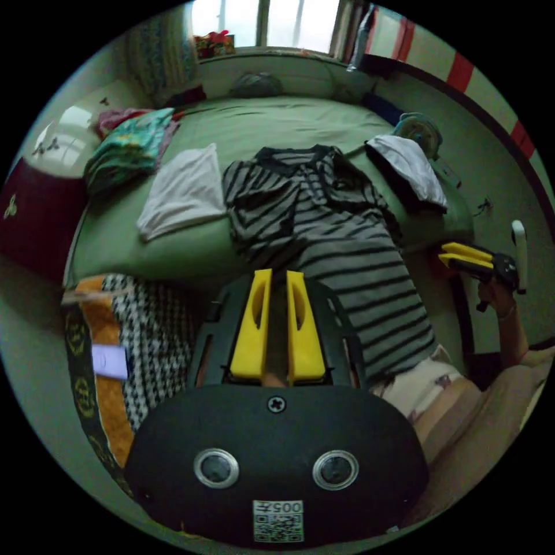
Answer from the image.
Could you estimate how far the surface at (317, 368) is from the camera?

Close to 6 centimetres.

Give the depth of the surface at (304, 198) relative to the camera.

Its depth is about 38 centimetres.

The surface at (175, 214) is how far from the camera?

Looks like 34 centimetres.

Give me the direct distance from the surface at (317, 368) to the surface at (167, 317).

50 centimetres

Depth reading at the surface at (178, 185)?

It's roughly 36 centimetres from the lens.

